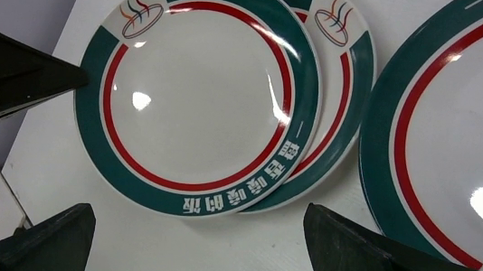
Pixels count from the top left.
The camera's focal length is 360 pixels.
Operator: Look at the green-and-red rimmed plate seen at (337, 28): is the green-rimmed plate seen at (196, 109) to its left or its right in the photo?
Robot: left
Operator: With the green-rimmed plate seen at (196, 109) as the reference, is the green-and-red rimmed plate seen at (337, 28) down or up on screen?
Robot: up
